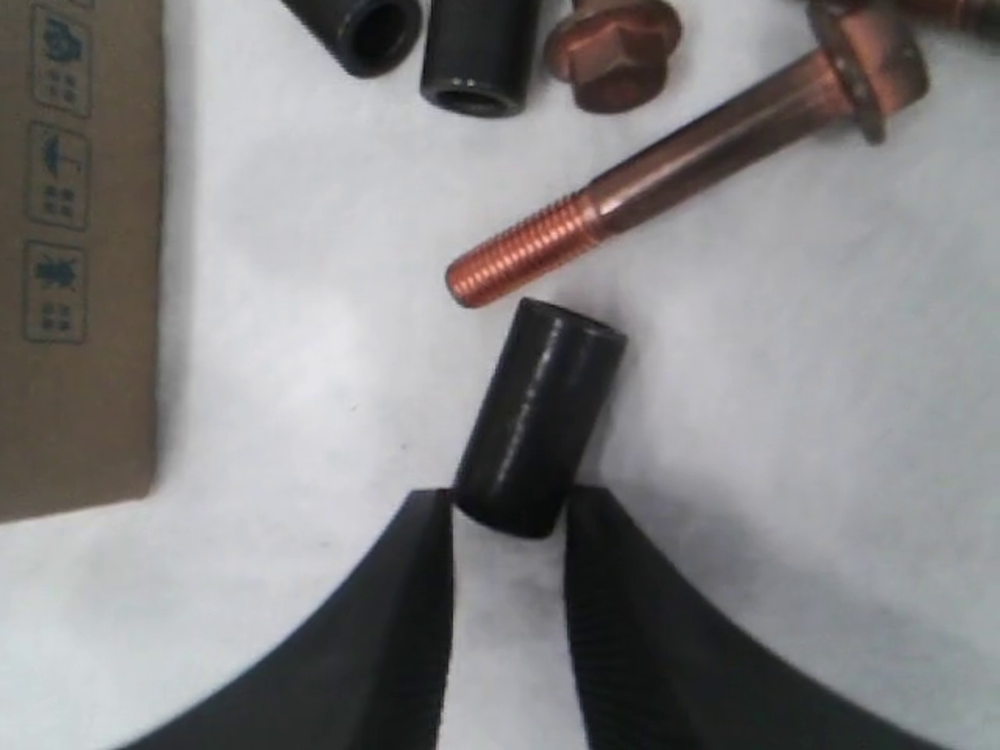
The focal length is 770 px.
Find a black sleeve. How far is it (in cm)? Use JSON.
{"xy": [544, 417], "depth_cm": 11.9}
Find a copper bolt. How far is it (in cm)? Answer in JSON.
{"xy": [689, 157], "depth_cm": 12.0}
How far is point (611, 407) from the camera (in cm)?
13.3
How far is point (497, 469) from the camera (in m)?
0.12
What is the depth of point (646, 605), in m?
0.08
